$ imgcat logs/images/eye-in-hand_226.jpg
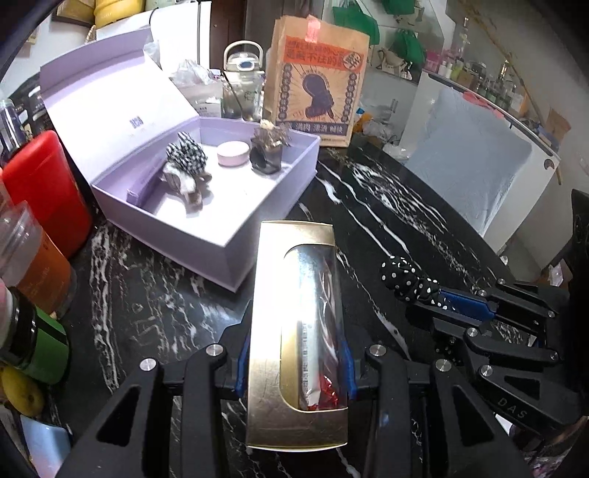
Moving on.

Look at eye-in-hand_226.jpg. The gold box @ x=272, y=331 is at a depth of 81 mm.
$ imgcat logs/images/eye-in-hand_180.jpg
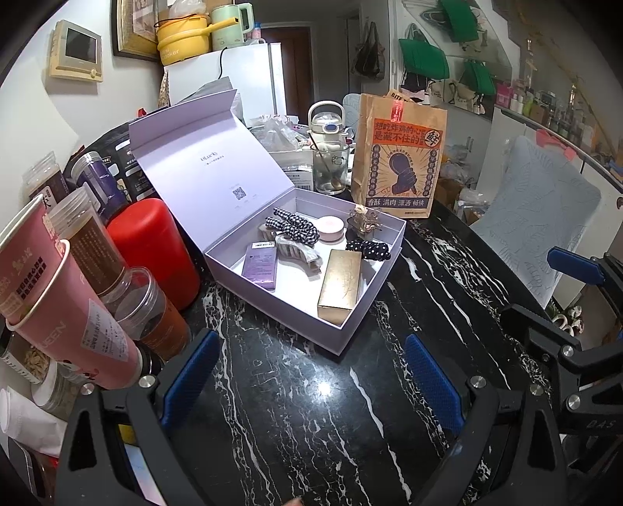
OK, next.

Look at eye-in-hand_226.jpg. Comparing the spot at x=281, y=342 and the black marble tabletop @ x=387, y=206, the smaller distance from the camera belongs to the spot at x=281, y=342.
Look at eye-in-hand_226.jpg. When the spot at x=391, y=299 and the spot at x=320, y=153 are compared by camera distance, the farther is the spot at x=320, y=153.
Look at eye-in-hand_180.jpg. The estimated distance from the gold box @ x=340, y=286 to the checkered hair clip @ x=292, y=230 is 117 mm.
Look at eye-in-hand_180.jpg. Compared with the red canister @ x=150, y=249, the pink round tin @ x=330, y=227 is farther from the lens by 166 mm.
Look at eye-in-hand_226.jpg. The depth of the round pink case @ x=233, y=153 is 299 mm.
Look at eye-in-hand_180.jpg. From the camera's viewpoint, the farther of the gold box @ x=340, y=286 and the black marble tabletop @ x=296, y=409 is the gold box.
